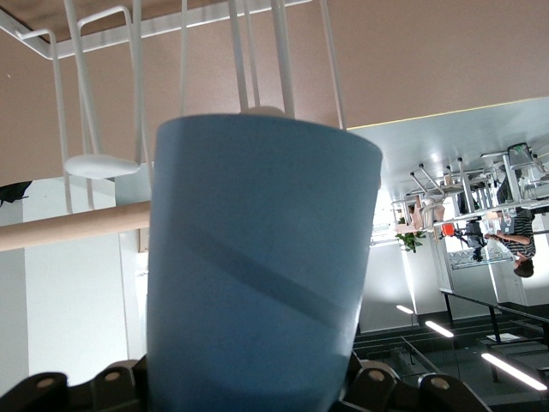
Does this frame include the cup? Yes.
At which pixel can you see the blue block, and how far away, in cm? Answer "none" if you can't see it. none
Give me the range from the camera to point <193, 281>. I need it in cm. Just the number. 8.1
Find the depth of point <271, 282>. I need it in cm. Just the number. 7.9
